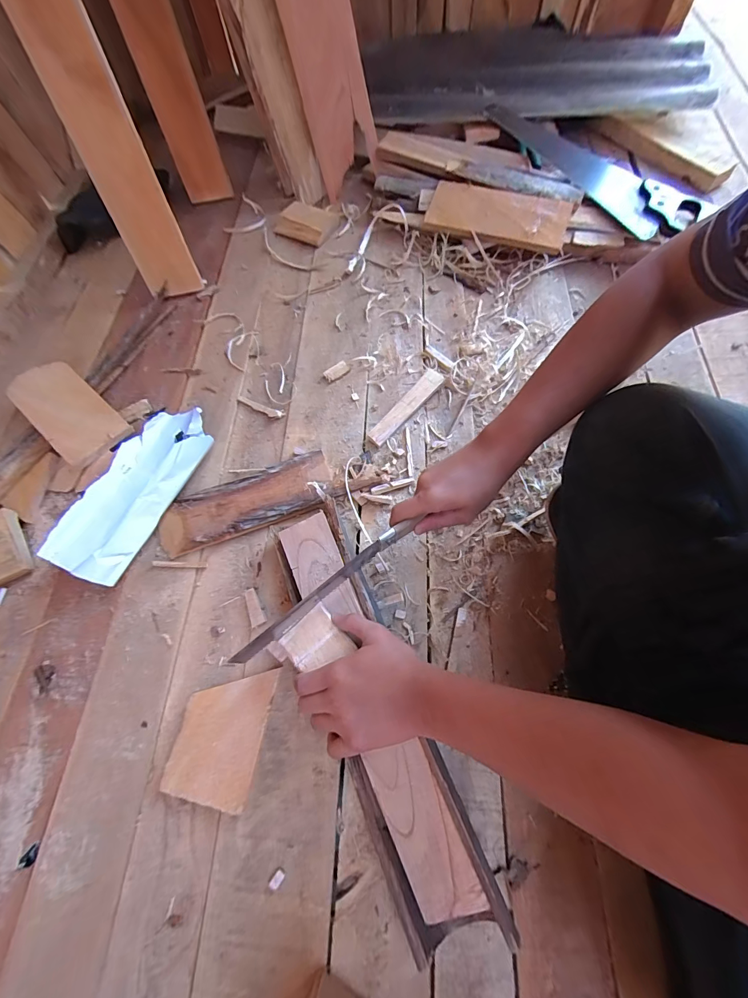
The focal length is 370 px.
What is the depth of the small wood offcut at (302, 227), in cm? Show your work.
Endpoints: (278, 215), (334, 232)
Physical size ~ 11.7 cm
Size in the image = sqrt((334 - 278)**2 + (232 - 215)**2) = 59 px
Depth = focal length * physical size / size in the image = 370 * 11.7 / 59 = 73.4 cm
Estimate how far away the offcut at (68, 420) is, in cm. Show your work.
Endpoints: (26, 370), (106, 450)
Physical size ~ 17.3 cm
Size in the image = sqrt((106 - 26)**2 + (450 - 370)**2) = 113 px
Depth = focal length * physical size / size in the image = 370 * 17.3 / 113 = 56.6 cm
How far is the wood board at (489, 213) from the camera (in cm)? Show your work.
Endpoints: (429, 205), (566, 230)
Physical size ~ 24.4 cm
Size in the image = sqrt((566 - 429)**2 + (230 - 205)**2) = 139 px
Depth = focal length * physical size / size in the image = 370 * 24.4 / 139 = 64.9 cm
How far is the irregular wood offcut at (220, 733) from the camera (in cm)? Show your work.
Endpoints: (275, 668), (232, 816)
Physical size ~ 17.1 cm
Size in the image = sqrt((275 - 232)**2 + (816 - 668)**2) = 154 px
Depth = focal length * physical size / size in the image = 370 * 17.1 / 154 = 41.1 cm
